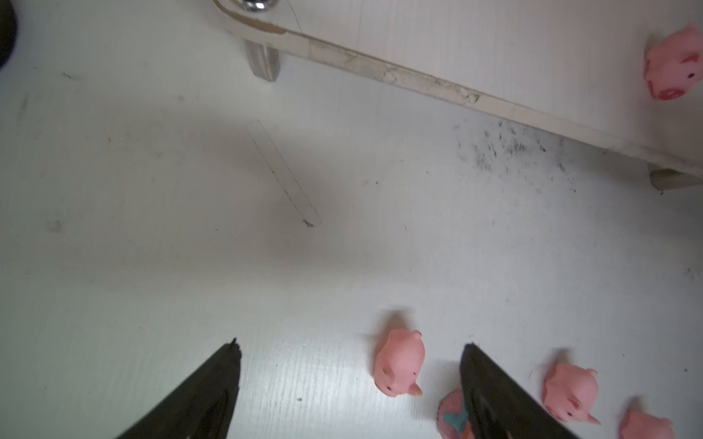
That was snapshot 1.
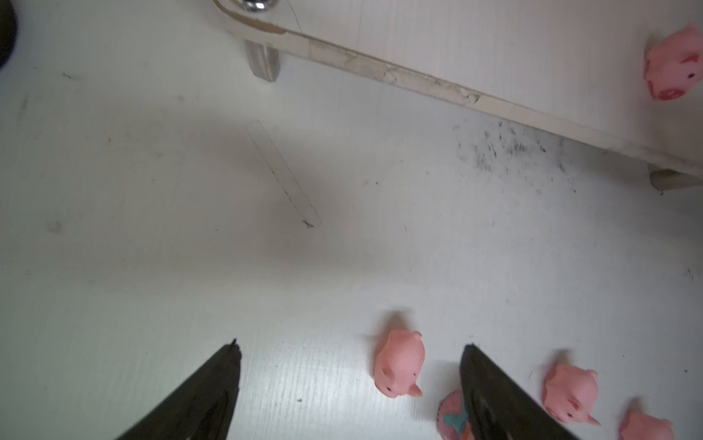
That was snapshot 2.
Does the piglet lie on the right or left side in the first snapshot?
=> Right.
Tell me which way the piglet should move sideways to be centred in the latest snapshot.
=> Left.
